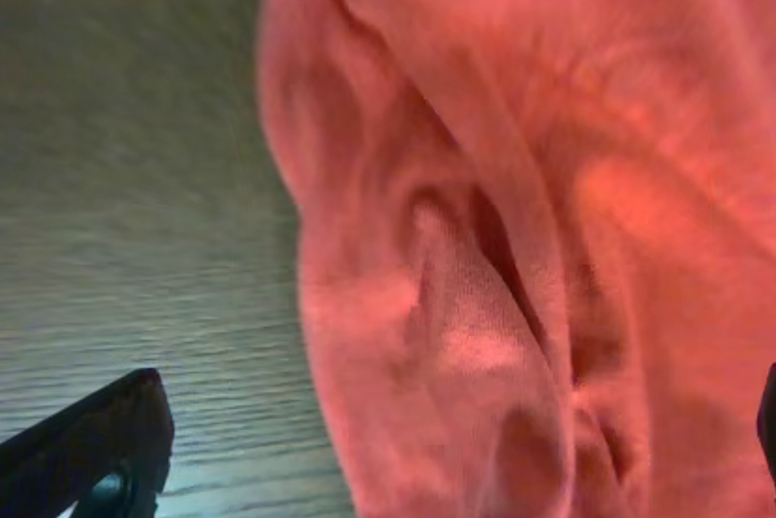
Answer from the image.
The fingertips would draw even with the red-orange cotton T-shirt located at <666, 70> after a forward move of 74mm.
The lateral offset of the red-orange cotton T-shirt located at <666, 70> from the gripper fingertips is 48mm right.
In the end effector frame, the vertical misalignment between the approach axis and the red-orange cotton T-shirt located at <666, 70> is 32mm up.
